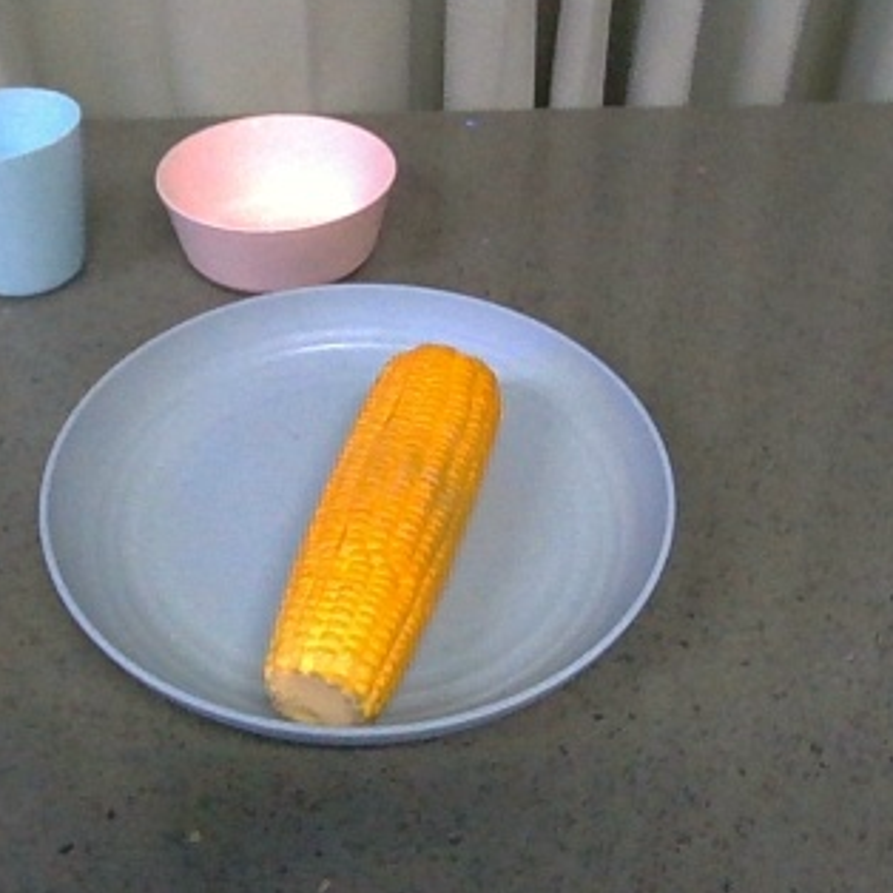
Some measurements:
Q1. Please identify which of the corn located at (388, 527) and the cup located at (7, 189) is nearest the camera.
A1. The corn

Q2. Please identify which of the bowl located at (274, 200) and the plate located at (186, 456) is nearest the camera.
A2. The plate

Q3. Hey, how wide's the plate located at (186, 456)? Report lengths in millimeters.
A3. About 216 millimeters

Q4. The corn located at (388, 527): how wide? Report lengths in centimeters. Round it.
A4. About 5 centimeters

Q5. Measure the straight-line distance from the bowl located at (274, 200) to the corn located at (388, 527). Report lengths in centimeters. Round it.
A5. About 28 centimeters

